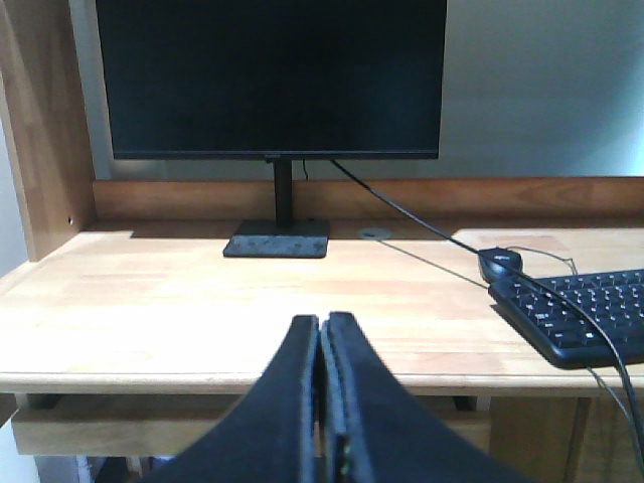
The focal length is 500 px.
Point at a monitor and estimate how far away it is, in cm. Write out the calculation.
Pixel: (273, 74)
Edges: (110, 128), (439, 128)
Size in the image = 439 − 110 = 329 px
Actual size ≈ 53.0 cm
Depth = focal length × actual size ÷ size in the image = 500 × 53.0 ÷ 329 = 80.5 cm
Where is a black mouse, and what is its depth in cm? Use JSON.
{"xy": [501, 263], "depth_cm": 66.9}
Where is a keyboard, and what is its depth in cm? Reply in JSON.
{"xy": [595, 313], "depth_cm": 57.6}
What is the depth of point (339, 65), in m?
0.78
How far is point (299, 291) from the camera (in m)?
0.70
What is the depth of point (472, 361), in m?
0.54
